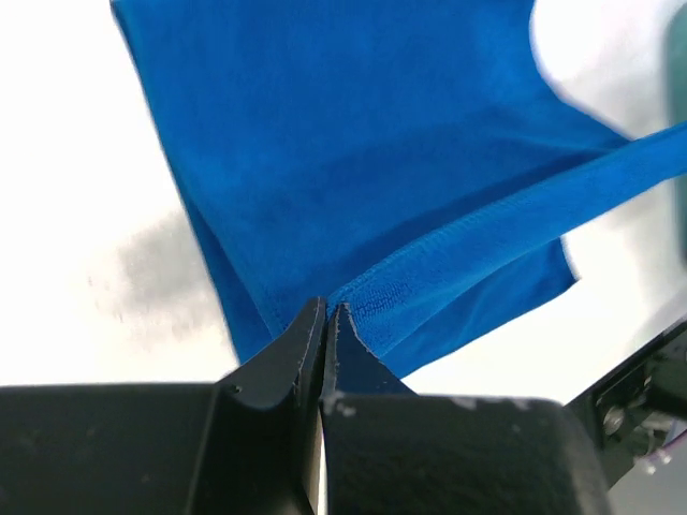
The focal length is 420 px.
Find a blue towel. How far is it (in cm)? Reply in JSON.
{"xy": [378, 156], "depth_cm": 29.2}
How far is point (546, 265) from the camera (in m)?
0.37
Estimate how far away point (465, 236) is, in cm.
19.1
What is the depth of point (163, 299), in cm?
24.3
